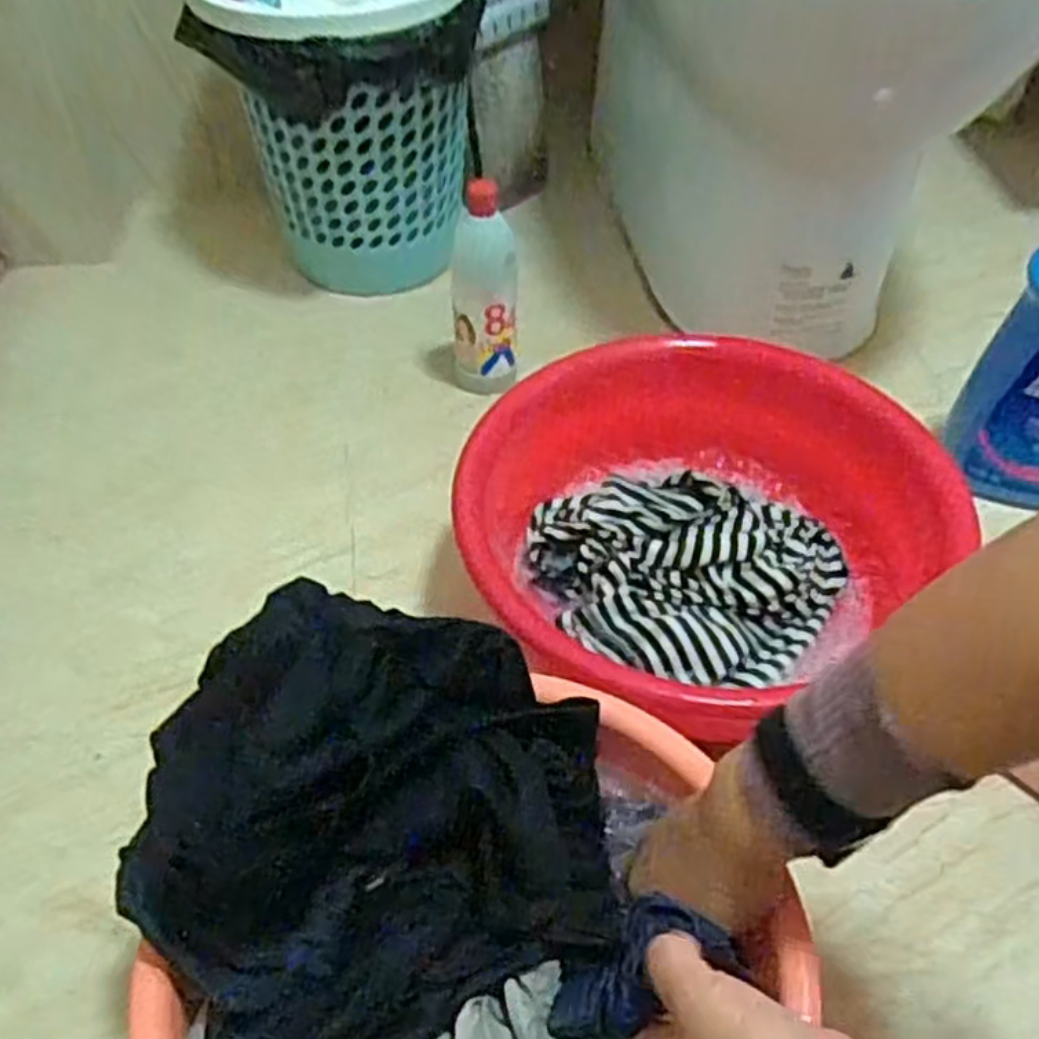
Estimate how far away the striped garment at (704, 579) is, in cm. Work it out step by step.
Endpoints: (528, 522), (829, 622)
True span ≈ 25.7 cm
Span in pixels = sqrt((829 - 528)^2 + (622 - 522)^2) = 317 px
Focal length ≈ 940 px
Distance from the camera = focal length * true span / span in pixels = 940 * 25.7 / 317 = 76.2 cm
